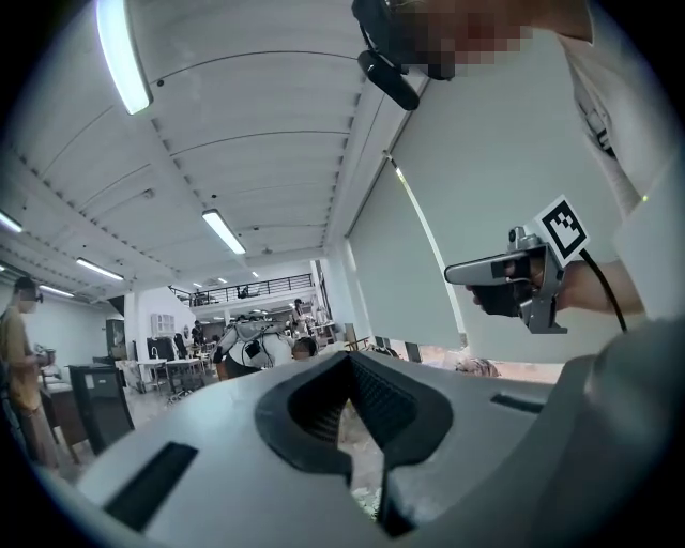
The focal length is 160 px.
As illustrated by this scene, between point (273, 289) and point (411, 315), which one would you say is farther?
point (273, 289)

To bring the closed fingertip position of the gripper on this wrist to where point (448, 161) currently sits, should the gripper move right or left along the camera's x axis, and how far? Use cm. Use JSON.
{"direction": "right", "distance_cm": 68.1}

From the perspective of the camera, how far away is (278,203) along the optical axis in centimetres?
216.5

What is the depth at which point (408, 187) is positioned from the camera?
125.1 cm

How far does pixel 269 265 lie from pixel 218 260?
1224mm

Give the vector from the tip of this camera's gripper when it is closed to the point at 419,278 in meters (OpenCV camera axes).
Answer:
(0.661, -0.001, 1.244)

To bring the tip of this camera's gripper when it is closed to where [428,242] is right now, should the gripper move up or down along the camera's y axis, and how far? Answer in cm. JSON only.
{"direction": "up", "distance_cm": 29.4}

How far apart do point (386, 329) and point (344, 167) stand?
213.9 cm

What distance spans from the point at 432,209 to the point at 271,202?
2.065 meters

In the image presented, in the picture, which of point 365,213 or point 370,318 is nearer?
point 365,213

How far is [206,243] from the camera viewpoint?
2.460 meters

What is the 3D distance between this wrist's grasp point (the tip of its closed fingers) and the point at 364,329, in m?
2.723

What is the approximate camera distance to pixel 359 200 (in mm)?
2072

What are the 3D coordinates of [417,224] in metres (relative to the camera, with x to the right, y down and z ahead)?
(0.622, -0.409, 1.251)

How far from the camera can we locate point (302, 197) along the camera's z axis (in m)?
2.178

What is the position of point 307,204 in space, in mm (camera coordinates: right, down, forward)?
(-559, -1059, 2363)

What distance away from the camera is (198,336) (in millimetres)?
3368

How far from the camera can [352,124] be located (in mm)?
1269

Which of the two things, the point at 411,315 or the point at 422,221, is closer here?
the point at 422,221

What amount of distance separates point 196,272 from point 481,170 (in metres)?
5.078

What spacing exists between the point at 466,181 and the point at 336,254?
8.368 feet

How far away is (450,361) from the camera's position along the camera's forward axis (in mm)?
1040

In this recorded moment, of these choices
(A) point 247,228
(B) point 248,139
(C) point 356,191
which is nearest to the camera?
(B) point 248,139

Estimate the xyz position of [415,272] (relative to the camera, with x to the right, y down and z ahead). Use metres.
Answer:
(0.653, -0.005, 1.386)

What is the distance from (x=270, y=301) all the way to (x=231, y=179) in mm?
3230

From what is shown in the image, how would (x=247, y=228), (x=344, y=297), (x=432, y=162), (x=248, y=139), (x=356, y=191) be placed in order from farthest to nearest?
(x=344, y=297) → (x=247, y=228) → (x=356, y=191) → (x=248, y=139) → (x=432, y=162)

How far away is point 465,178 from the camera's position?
29.75 inches
